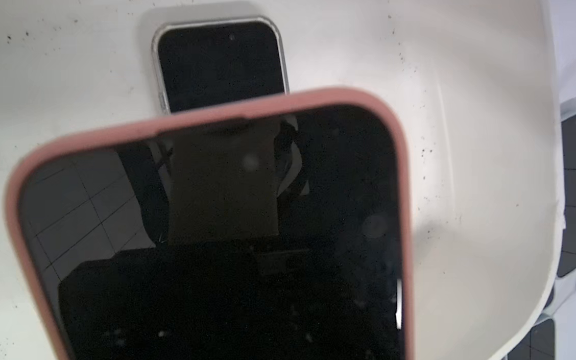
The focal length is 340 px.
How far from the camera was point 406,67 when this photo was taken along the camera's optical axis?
269 mm

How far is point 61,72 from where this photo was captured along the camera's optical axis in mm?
171

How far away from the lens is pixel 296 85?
23.1 cm

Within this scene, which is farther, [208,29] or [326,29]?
[326,29]

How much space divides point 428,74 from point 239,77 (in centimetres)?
15.1

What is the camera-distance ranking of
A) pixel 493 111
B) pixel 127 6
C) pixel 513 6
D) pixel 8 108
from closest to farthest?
pixel 8 108, pixel 127 6, pixel 513 6, pixel 493 111

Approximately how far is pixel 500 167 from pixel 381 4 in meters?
0.133

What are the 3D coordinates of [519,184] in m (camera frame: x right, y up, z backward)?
(0.153, -0.004, -0.248)

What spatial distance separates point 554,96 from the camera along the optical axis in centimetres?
22.3

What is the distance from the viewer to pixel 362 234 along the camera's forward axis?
7.0 centimetres

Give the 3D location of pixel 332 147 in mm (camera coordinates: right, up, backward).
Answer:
(8, 6, -67)

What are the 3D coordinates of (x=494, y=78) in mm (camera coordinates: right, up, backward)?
(131, 60, -243)

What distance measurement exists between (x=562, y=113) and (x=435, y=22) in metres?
0.191

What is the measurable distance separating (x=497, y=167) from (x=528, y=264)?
6.4 cm

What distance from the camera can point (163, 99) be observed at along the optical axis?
191 mm

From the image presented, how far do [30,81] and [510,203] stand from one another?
0.301m

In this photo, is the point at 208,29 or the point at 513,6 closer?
the point at 208,29

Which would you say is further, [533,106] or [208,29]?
[533,106]

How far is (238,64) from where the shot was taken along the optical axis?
205mm

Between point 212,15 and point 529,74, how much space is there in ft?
0.625

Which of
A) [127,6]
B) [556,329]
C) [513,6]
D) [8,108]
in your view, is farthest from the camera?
[556,329]

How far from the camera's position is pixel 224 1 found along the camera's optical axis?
206 mm

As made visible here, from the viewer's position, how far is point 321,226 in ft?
0.228
